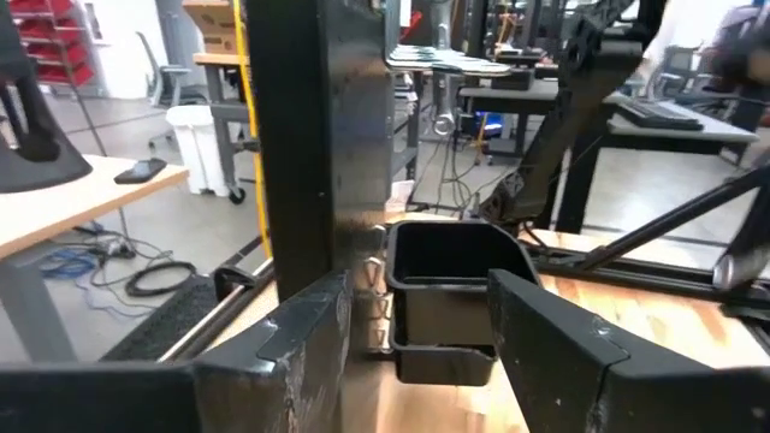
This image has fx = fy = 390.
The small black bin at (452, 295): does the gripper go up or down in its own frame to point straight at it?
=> down
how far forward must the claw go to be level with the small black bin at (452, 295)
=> 17.6 cm
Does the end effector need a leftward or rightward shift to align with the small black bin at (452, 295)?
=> right
